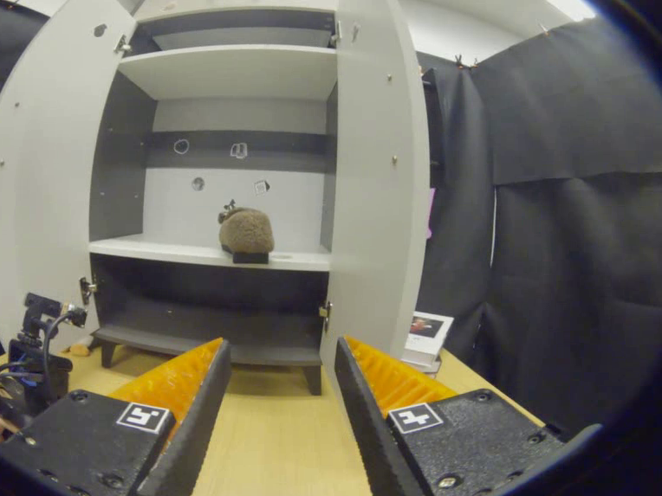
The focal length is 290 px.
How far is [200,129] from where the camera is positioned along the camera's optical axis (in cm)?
63.5

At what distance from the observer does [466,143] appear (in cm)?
100.0

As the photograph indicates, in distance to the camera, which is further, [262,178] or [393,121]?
[262,178]

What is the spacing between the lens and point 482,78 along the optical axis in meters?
0.910

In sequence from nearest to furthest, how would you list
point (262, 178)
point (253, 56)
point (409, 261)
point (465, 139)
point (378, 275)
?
point (409, 261) < point (378, 275) < point (253, 56) < point (262, 178) < point (465, 139)

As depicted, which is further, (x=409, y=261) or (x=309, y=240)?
(x=309, y=240)

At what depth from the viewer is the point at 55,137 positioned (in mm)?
234

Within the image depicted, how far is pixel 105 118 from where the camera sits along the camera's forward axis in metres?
0.363

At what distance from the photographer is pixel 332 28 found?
0.466 metres

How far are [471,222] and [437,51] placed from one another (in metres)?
0.969

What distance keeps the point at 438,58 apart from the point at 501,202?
83.2 cm

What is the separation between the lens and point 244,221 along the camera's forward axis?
1.232ft

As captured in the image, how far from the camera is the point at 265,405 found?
45.8cm

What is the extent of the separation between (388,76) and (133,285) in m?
0.749

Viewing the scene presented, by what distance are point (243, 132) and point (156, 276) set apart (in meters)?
0.520

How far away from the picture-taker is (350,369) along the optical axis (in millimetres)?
119

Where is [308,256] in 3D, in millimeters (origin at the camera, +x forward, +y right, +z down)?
(509, -42, 18)

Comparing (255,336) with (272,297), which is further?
(272,297)

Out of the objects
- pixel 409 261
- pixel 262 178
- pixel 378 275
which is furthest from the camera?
pixel 262 178

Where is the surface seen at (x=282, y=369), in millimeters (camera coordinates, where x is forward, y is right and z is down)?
(602, -103, 333)

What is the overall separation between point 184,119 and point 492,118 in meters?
1.202

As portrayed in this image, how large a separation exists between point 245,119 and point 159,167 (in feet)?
0.942

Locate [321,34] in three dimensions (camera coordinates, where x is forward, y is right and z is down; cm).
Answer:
(49.6, 1.0, -60.3)
